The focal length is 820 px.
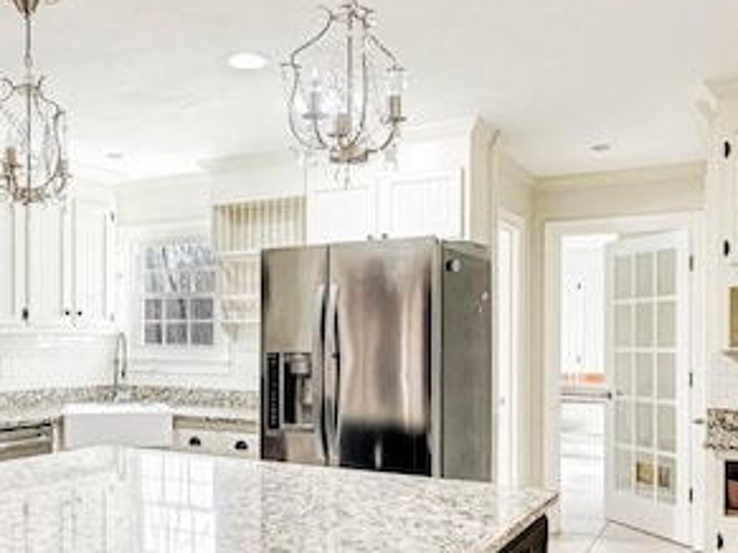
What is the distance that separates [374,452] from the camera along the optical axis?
3.64 metres

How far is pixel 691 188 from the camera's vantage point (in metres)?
5.42

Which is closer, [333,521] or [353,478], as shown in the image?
[333,521]

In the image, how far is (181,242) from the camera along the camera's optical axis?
17.5 feet

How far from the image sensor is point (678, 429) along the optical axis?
5.40m

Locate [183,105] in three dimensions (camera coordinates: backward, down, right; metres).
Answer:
(-3.87, -0.81, -0.89)

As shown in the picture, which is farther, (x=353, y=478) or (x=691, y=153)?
(x=691, y=153)

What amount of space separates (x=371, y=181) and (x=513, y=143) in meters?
0.89

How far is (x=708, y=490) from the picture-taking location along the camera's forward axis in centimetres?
368

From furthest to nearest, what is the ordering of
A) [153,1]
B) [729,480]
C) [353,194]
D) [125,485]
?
[353,194]
[729,480]
[153,1]
[125,485]

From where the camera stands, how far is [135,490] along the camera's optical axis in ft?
7.05

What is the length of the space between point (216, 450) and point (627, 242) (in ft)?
10.5

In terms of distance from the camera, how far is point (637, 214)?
554 cm

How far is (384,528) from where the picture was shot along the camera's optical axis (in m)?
1.81

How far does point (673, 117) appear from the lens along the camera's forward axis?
14.2ft

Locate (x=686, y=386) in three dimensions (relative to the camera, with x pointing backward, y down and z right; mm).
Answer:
(-5344, 706, 1968)

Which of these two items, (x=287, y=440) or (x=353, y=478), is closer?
(x=353, y=478)

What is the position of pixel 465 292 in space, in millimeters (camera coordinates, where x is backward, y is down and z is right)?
(-3939, 85, 443)

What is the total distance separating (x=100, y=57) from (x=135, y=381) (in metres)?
2.82

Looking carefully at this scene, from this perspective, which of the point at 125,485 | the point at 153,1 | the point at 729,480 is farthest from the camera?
the point at 729,480

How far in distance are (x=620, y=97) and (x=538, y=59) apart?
0.74 metres

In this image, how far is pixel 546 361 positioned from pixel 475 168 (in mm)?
1875

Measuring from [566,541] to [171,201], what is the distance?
3.42m
